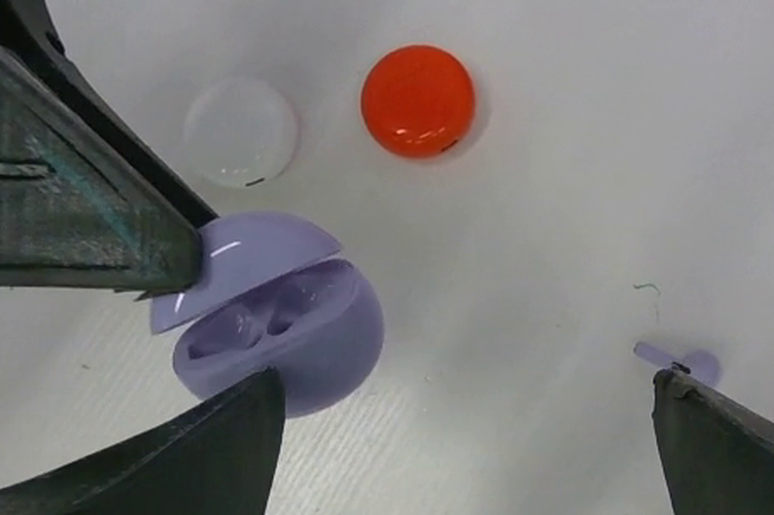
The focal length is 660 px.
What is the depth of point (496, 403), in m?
0.265
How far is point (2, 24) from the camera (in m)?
0.156
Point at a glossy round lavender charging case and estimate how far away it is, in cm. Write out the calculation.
Pixel: (276, 302)
Endpoints: (203, 274), (360, 382)
Size in the image = √((360 − 203)² + (382 − 274)²) = 191 px
Real size ≈ 4.5 cm
Depth = focal length × real size / size in the image = 660 × 4.5 / 191 = 15.5 cm
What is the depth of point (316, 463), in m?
0.268
